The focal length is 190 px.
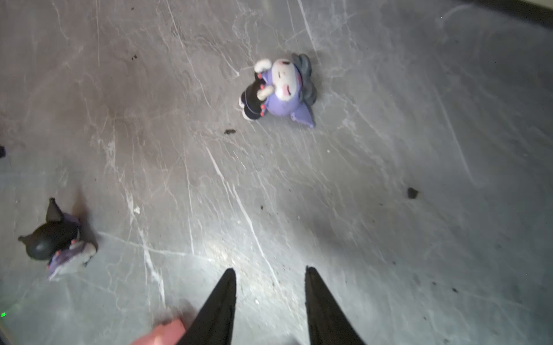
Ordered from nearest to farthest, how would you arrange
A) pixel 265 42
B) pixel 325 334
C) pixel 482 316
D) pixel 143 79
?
pixel 325 334, pixel 482 316, pixel 265 42, pixel 143 79

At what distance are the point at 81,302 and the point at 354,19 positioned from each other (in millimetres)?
351

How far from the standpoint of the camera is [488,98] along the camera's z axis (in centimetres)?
12.4

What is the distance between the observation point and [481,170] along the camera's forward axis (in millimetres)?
122

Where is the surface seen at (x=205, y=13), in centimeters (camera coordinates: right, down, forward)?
(-6.2, -13.7, 18.5)

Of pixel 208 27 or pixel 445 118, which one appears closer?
pixel 445 118

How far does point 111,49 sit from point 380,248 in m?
0.313

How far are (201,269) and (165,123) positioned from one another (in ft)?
0.426

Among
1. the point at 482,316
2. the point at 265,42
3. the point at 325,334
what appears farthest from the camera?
the point at 265,42

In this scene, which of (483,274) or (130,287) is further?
(130,287)

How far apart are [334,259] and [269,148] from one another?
3.63 inches

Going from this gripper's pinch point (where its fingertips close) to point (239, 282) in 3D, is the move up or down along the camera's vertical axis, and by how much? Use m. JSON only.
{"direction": "down", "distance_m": 0.037}

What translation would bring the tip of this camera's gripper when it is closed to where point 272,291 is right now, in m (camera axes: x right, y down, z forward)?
(0.003, 0.040, 0.055)

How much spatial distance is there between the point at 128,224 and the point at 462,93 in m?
0.288

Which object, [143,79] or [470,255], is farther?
[143,79]

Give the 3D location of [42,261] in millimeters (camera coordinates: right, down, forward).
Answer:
(-251, 99, 214)

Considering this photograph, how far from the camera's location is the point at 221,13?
180mm

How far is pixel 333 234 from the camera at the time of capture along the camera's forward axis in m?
0.141

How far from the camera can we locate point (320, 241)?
5.63 inches

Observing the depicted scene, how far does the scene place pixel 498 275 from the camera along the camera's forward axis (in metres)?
0.116

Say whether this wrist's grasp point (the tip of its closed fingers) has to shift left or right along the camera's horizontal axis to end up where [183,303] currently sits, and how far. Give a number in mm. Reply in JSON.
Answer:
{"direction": "left", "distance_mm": 73}

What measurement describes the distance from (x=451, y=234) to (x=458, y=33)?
4.97 inches

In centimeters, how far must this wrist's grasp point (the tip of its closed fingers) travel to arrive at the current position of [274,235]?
5.8

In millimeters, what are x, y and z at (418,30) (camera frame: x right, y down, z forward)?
(106, -91, 138)

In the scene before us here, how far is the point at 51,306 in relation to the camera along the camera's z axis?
0.206 m

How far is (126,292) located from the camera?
0.600 ft

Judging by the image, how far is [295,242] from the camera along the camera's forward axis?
14.7 cm
